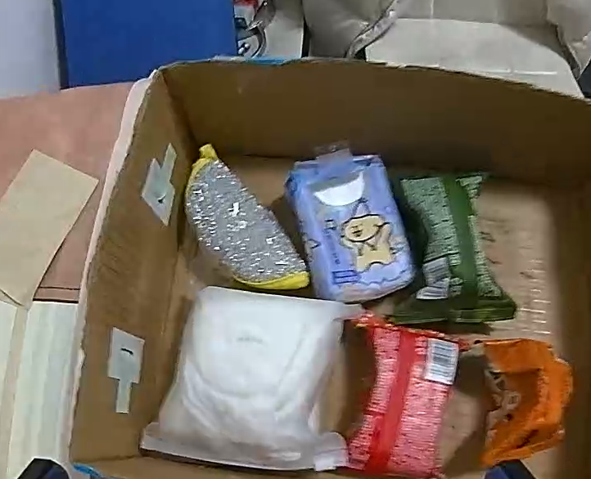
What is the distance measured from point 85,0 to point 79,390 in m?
0.736

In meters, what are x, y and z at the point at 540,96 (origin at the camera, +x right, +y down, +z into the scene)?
(0.156, -0.096, 0.284)

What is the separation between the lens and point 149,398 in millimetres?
310

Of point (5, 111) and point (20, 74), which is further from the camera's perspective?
point (20, 74)

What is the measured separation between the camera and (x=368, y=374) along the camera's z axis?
1.007 ft

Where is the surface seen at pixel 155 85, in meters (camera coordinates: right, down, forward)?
(-0.088, -0.101, 0.301)

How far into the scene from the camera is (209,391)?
267 millimetres

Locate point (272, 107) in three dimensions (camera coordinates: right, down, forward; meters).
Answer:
(-0.015, -0.090, 0.333)

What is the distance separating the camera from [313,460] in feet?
0.891

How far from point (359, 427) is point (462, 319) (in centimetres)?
9.9

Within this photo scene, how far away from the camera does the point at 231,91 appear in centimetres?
32.2

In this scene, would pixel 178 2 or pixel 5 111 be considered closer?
pixel 5 111

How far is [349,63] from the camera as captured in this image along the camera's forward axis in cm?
28.9

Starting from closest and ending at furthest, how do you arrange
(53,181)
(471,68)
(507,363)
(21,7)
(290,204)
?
(507,363) < (290,204) < (53,181) < (21,7) < (471,68)

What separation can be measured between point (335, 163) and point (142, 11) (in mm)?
589

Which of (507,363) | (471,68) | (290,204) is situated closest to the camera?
(507,363)

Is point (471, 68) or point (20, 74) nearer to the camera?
point (20, 74)

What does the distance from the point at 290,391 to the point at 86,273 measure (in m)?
0.202

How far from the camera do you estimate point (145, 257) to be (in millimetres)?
309

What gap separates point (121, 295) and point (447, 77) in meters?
0.237

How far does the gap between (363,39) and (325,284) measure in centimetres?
65.3

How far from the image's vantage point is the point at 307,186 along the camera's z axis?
1.094 feet

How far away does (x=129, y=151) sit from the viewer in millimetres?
281
